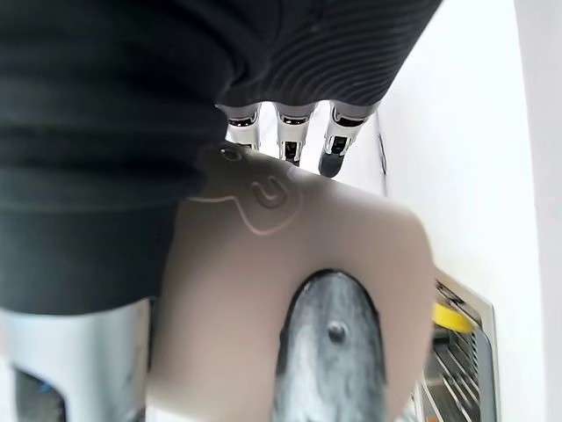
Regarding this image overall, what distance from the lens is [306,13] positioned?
6.1 centimetres

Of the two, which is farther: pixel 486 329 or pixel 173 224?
pixel 486 329

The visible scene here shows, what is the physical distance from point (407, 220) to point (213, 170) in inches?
2.71

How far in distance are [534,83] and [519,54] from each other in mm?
27

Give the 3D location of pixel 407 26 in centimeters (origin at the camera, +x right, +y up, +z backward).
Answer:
(3.3, 4.7, -6.6)

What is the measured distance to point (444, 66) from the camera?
0.349 metres

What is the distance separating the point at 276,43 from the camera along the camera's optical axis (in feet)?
0.212

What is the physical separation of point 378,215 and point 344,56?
0.049m

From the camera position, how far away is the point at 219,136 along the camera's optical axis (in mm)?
66

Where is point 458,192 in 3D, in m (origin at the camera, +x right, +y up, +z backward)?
(0.240, 0.044, -0.347)

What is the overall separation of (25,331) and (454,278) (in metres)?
0.457

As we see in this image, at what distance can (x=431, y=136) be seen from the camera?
0.418 meters

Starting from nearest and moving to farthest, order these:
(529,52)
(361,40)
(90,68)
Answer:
(90,68) → (361,40) → (529,52)

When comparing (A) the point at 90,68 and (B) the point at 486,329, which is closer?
(A) the point at 90,68

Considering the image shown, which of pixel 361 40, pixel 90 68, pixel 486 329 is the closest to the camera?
pixel 90 68

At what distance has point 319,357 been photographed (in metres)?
0.078

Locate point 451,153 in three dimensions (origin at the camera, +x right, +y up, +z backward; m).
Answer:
(0.237, 0.094, -0.356)

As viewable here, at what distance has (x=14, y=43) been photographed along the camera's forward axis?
0.042 m

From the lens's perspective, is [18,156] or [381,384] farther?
[381,384]

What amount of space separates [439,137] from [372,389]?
0.410m

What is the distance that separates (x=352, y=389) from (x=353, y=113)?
9.1cm

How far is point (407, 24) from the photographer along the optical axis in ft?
0.213

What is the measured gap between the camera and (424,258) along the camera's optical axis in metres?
0.094
